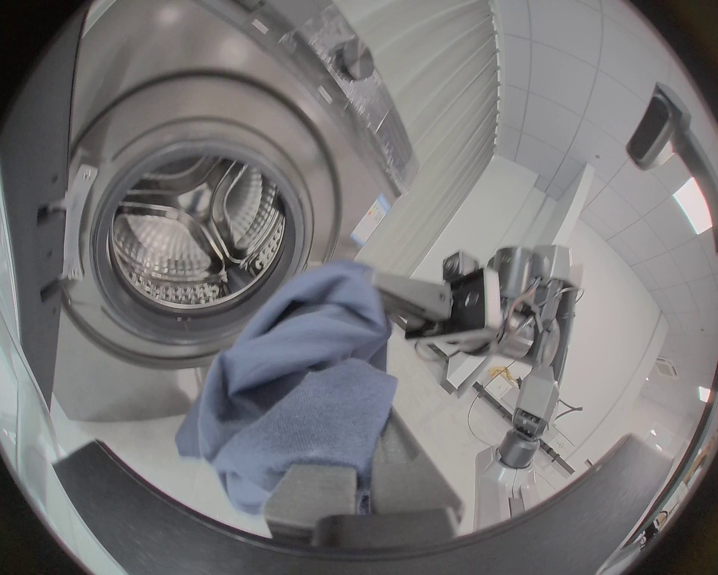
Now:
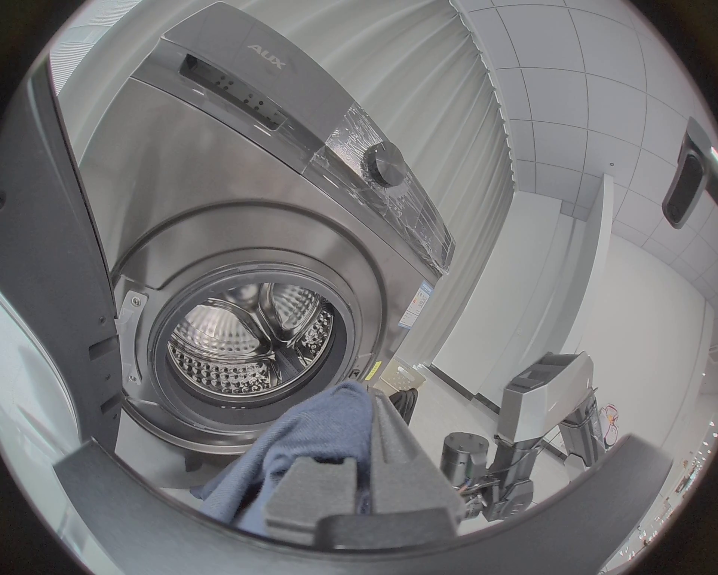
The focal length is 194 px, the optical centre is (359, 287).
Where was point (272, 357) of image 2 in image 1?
[224, 279]
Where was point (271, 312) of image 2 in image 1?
[224, 227]
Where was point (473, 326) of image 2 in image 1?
[430, 276]
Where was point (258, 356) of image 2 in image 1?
[210, 277]
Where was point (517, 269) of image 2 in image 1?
[481, 228]
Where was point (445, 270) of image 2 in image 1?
[404, 189]
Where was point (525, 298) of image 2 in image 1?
[483, 257]
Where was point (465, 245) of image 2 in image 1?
[433, 193]
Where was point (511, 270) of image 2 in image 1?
[475, 228]
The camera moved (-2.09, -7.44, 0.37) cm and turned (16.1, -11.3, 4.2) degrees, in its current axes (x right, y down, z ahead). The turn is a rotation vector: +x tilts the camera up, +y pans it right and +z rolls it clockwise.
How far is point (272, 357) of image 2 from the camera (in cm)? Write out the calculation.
Same point in image 1: (224, 279)
Lens distortion: too large to triangulate
Depth by eye ≈ 58.0 cm
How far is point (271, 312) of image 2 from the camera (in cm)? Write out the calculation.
Same point in image 1: (224, 227)
Lens distortion: too large to triangulate
Depth by eye ≈ 53.4 cm
